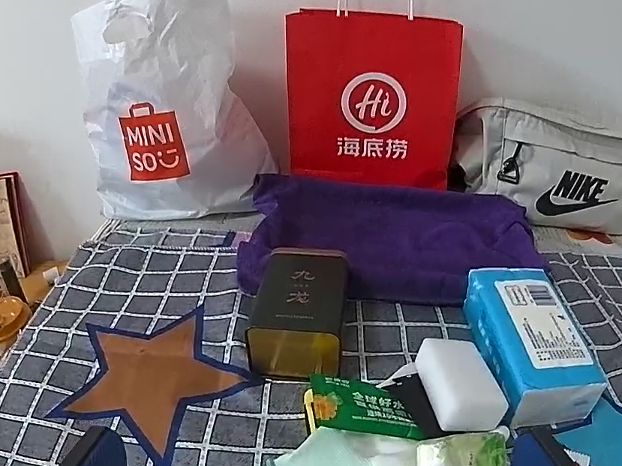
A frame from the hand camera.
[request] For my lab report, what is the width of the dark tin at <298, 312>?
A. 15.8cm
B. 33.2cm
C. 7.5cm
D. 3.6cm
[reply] C. 7.5cm
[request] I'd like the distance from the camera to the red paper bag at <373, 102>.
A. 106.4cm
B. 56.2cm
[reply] B. 56.2cm
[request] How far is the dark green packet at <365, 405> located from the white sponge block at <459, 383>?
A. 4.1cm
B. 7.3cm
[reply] B. 7.3cm
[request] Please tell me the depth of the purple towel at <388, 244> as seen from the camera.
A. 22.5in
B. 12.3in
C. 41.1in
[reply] A. 22.5in
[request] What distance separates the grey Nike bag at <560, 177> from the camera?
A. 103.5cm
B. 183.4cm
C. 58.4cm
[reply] C. 58.4cm
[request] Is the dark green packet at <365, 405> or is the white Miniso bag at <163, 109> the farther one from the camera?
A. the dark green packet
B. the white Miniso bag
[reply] B. the white Miniso bag
